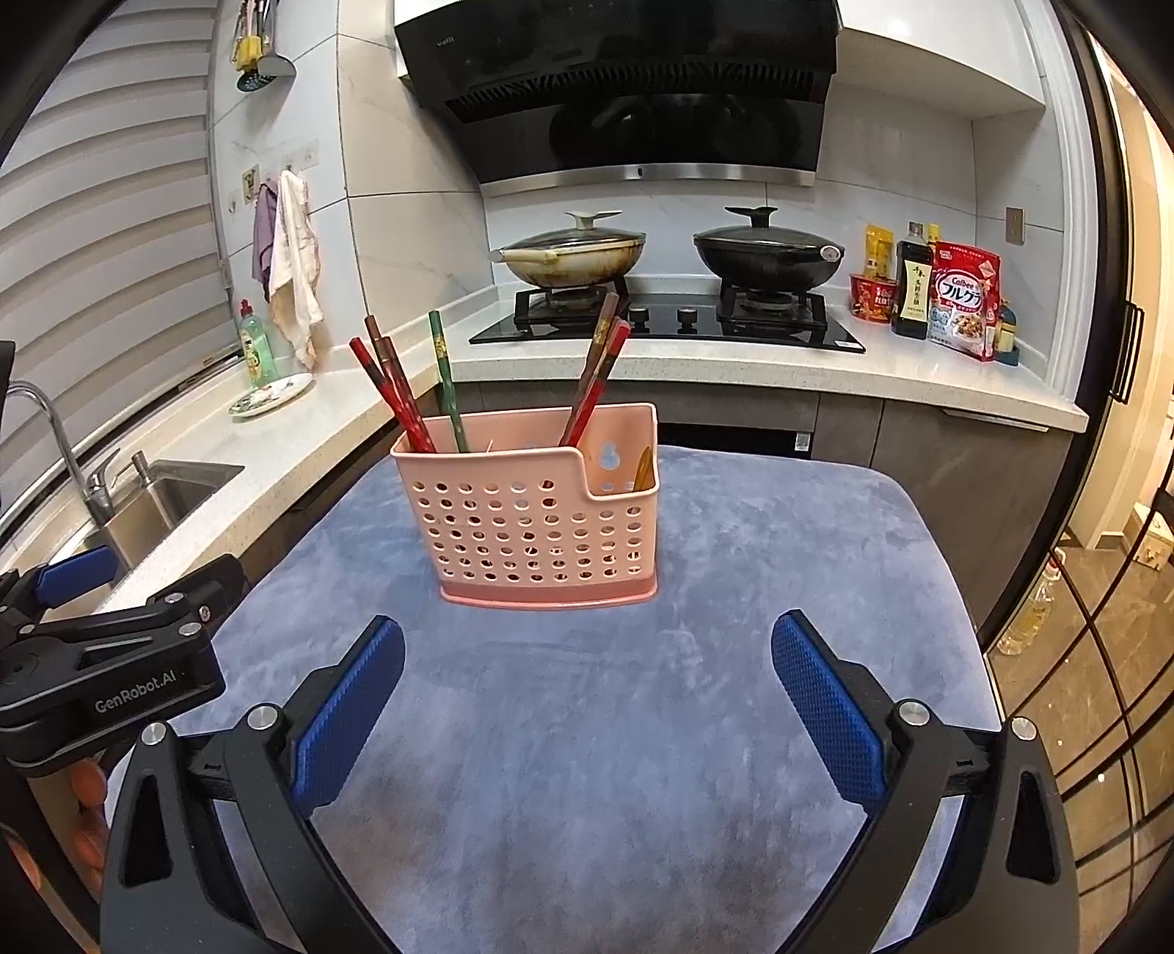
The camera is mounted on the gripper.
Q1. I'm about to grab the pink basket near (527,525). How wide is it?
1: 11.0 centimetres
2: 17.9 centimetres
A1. 2

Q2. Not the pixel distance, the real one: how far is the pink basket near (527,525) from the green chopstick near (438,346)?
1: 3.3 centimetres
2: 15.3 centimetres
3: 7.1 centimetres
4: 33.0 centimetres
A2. 2

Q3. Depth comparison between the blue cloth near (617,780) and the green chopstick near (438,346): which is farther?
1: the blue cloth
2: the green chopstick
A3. 2

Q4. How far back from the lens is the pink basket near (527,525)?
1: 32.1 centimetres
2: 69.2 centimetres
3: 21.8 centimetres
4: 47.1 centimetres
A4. 1

